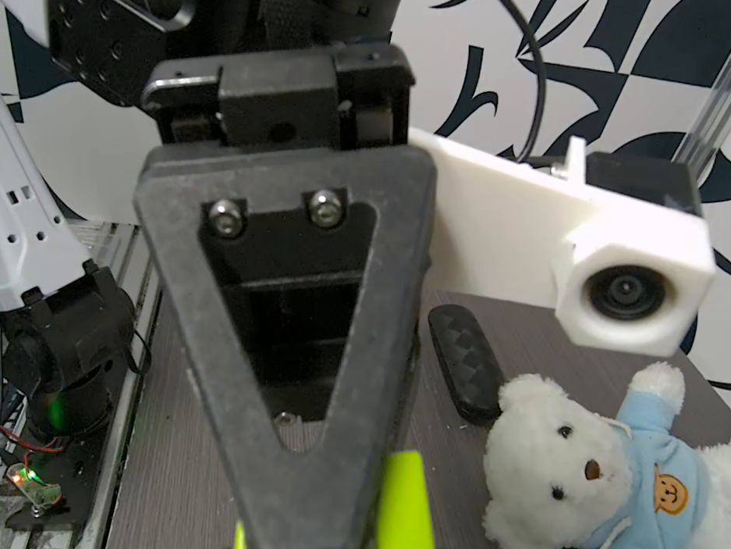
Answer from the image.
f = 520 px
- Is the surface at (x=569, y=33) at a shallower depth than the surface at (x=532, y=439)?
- no
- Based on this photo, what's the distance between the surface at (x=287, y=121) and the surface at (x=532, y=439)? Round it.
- 41 cm
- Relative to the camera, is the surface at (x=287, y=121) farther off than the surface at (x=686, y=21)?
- no
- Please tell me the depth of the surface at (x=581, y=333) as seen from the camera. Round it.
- 15 cm
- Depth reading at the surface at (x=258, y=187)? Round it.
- 11 cm
